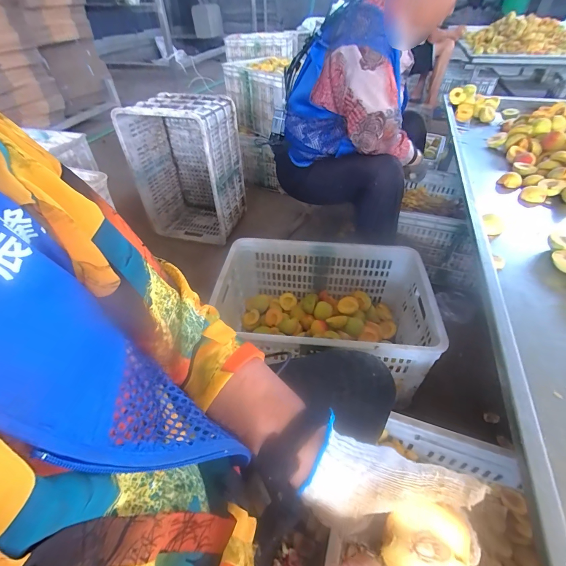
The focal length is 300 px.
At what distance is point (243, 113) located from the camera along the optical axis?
5.023ft

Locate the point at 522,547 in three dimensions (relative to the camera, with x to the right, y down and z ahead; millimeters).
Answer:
(376, 415, 475)

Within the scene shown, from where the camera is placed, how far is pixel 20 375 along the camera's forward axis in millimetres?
142

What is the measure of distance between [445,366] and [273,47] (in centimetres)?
235.2

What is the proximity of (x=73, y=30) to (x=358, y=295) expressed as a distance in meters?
2.46

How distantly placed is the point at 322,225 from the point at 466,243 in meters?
0.60

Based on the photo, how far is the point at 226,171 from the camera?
3.968 feet

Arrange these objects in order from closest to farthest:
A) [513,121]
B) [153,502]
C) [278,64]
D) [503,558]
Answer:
[153,502] → [503,558] → [513,121] → [278,64]

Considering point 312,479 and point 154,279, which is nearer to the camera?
point 312,479

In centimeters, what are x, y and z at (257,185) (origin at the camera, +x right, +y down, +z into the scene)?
(-14.2, -55.4, 172.0)

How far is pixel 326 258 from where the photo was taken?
895 millimetres

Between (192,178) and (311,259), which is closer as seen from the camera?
(311,259)

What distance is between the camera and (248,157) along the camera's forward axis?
1.61 metres

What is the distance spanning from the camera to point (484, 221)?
2.196 ft

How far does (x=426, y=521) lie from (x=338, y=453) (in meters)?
0.07

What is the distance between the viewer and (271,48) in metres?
2.14

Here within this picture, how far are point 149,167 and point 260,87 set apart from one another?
0.60 meters

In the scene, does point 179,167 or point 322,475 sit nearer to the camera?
point 322,475

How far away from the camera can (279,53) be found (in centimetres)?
219.1

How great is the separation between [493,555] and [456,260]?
0.81 metres

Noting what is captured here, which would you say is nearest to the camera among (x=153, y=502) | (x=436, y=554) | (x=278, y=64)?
(x=153, y=502)

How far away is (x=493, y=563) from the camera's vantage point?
0.47 m

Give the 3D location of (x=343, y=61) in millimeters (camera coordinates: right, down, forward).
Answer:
(160, -583, 799)
